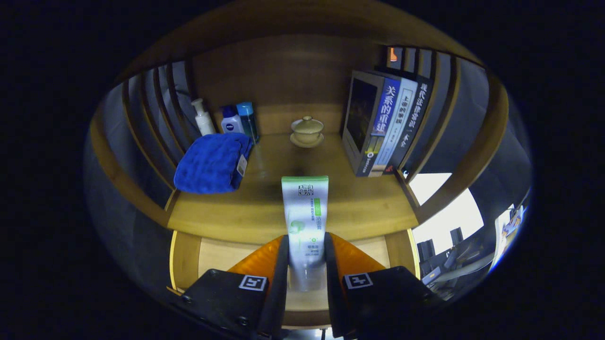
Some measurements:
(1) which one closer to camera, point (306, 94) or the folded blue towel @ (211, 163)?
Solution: folded blue towel @ (211, 163)
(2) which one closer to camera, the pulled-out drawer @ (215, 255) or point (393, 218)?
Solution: point (393, 218)
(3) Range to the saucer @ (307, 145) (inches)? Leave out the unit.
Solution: 15.9
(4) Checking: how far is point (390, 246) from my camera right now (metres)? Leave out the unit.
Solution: 0.304
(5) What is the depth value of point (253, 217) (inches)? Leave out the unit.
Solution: 10.6
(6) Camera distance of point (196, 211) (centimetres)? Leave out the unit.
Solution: 26.6
